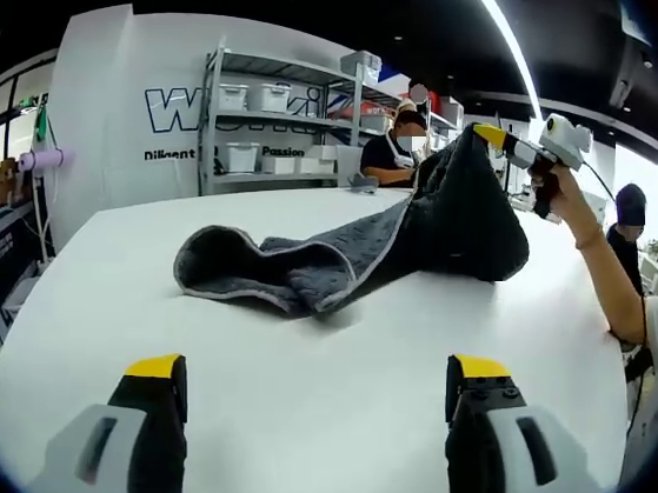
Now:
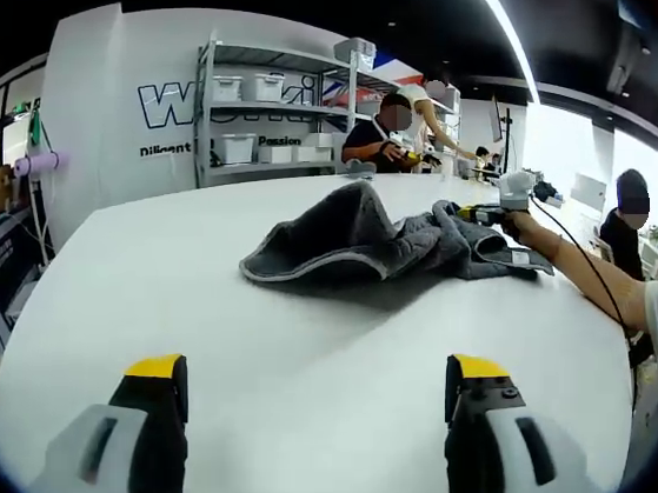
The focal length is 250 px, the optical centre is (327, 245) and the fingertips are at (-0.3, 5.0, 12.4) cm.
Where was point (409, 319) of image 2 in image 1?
[404, 322]
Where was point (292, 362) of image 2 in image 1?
[288, 367]
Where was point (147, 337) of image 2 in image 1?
[146, 340]
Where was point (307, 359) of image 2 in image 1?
[303, 364]
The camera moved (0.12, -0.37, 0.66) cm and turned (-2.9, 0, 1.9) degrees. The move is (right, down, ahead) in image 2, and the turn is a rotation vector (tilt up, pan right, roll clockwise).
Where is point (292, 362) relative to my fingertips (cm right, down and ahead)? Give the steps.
Same point in image 1: (288, 367)
Lens distortion: too large to triangulate
Depth ≈ 18.1 cm
Right of the camera ≈ -2.8 cm
Down from the camera ≈ 9.3 cm
Offset = (right, down, depth) - fingertips = (-2.8, 9.3, 18.1) - (-0.3, 5.0, 12.4) = (-2.5, 4.3, 5.7) cm
Would the fingertips close on that exact spot? no
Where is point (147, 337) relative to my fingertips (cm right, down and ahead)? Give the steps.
Same point in image 1: (146, 340)
Lens distortion: too large to triangulate
Depth ≈ 17.9 cm
Right of the camera ≈ -17.0 cm
Down from the camera ≈ 8.7 cm
Offset = (right, down, depth) - fingertips = (-17.0, 8.7, 17.9) - (-0.3, 5.0, 12.4) = (-16.7, 3.7, 5.5) cm
Would the fingertips close on that exact spot? no
